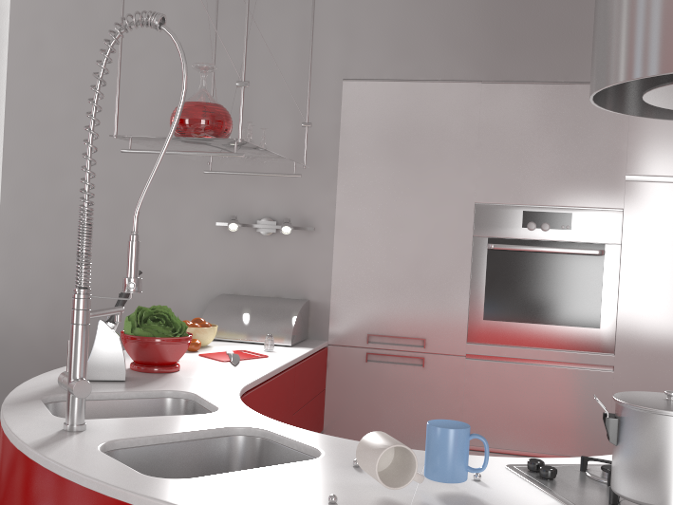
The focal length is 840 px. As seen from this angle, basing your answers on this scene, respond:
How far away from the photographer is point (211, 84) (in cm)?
381

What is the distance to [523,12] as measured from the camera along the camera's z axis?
3551 millimetres

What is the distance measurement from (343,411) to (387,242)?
77 cm

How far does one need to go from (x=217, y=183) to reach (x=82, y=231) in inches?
79.2

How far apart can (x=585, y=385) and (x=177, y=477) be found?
215 centimetres

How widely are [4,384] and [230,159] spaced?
5.51 feet

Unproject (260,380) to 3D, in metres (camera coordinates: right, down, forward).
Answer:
(-0.24, 0.40, 2.66)

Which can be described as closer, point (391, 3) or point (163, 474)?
point (163, 474)

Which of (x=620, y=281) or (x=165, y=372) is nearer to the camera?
(x=165, y=372)

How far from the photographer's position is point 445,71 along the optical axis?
142 inches

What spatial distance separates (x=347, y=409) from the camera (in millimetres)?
3702

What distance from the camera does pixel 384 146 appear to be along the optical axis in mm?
3664

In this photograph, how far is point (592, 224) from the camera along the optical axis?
3.50 metres

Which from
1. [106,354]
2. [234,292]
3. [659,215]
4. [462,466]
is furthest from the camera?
[234,292]

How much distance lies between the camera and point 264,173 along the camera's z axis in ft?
11.5

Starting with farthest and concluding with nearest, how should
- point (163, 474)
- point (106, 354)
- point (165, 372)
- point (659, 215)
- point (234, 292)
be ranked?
point (234, 292) → point (659, 215) → point (165, 372) → point (106, 354) → point (163, 474)

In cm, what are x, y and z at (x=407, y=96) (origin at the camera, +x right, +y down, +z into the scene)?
(31, -67, 364)

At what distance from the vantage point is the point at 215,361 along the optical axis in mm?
2939

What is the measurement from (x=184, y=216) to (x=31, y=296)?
2.83 feet

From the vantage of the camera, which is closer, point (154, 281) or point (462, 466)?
point (462, 466)

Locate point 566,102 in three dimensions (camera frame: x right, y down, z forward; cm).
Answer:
(95, -62, 352)

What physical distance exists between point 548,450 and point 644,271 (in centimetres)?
84

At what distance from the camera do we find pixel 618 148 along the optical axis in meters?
3.48
